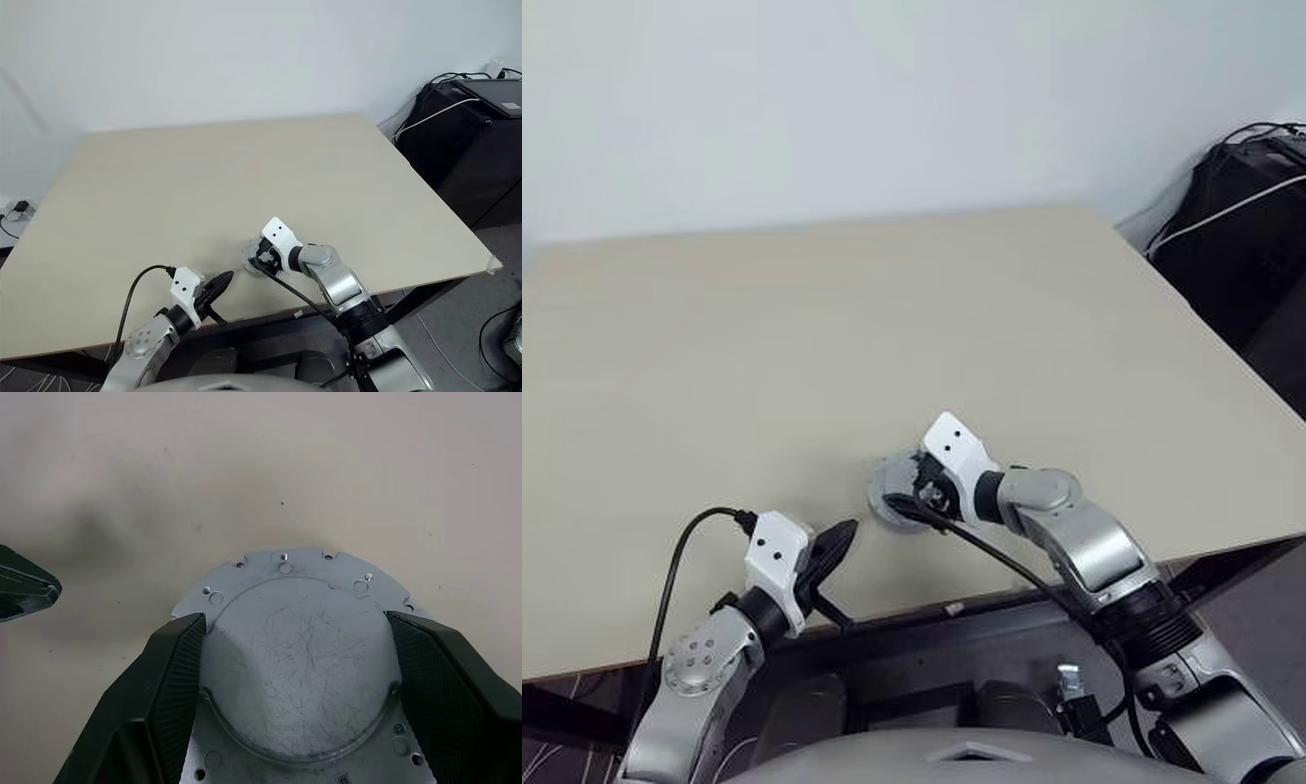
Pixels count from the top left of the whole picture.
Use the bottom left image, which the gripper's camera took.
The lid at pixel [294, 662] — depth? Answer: Maybe 3.5 inches.
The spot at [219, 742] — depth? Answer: Maybe 3.2 inches.
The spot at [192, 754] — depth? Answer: Maybe 3.2 inches.
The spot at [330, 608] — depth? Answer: Maybe 3.8 inches.
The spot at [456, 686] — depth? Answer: Maybe 2.5 inches.
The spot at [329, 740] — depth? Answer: Maybe 3.1 inches.
